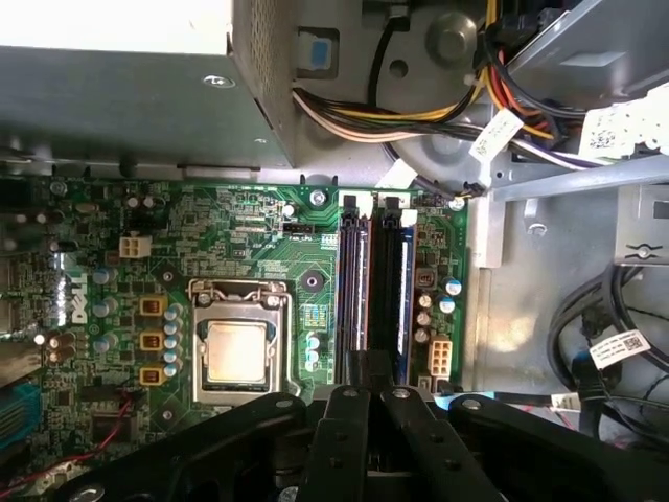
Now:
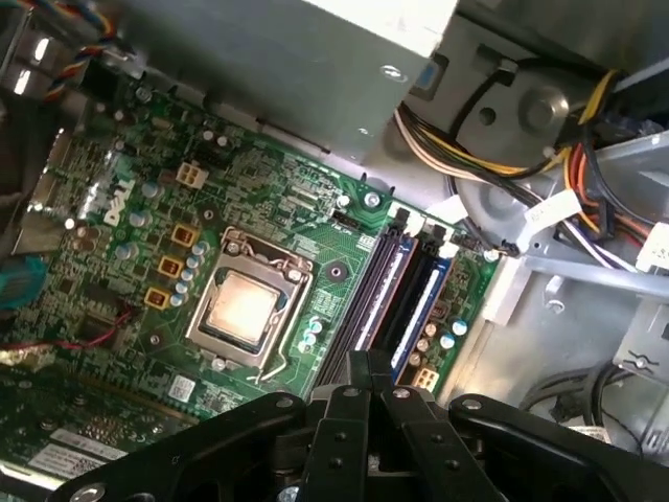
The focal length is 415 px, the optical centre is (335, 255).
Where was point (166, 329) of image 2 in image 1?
[174, 401]
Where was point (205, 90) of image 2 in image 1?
[117, 159]
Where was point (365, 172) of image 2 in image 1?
[302, 173]
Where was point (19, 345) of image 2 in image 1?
[43, 471]
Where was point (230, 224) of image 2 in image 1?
[191, 277]
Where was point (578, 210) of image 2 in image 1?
[521, 125]
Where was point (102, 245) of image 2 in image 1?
[81, 345]
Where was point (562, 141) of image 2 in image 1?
[478, 63]
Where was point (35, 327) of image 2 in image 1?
[51, 448]
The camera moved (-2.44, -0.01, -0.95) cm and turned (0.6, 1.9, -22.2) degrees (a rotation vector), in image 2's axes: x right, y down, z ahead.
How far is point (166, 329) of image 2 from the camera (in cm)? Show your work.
Match in image 1: (174, 401)
Lens distortion: small
Without the rotation = (174, 401) rotated by (-0.6, -1.9, 22.2) degrees = (113, 332)
Disparity in x = 113 − 166 = -53 px
Pixels from centre = 113 − 335 = -222 px
Depth = (focal length × move right − pixels from centre × move ahead) ÷ disparity = (415 × (-2.44) − (-222) × (-0.95)) ÷ (-53) = (-1012.6 − 210.9) ÷ (-53) = -1223.5 ÷ (-53) = 23.1 cm
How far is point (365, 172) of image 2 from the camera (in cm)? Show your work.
Match in image 1: (302, 173)
Lens distortion: small
Without the rotation = (302, 173) rotated by (-0.6, -1.9, 22.2) degrees = (321, 168)
Disparity in x = 321 − 365 = -44 px
Pixels from centre = 321 − 335 = -14 px
Depth = (focal length × move right − pixels from centre × move ahead) ÷ disparity = (415 × (-2.44) − (-14) × (-0.95)) ÷ (-44) = (-1012.6 − 13.3) ÷ (-44) = -1025.9 ÷ (-44) = 23.3 cm
